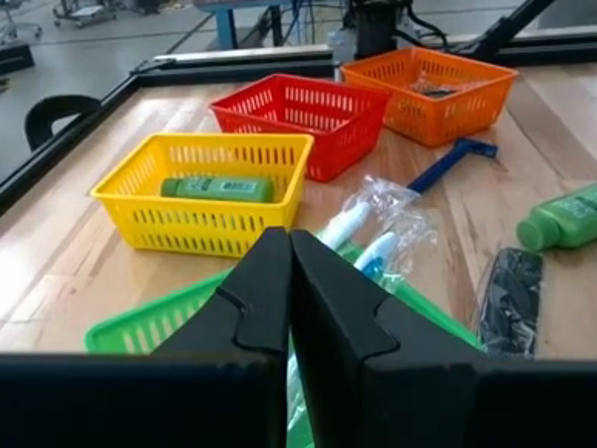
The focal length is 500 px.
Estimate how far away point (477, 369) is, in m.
0.04
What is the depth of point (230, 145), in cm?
44.5
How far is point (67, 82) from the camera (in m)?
3.55
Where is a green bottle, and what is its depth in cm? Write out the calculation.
Position in the image: (574, 218)
Edge pixels: (577, 190), (595, 239)
Apparent span = √((595 - 577)² + (239 - 190)²) = 52 px
Real span ≈ 3.6 cm
Depth = focal length × real span / apparent span = 500 × 3.6 / 52 = 34.6 cm
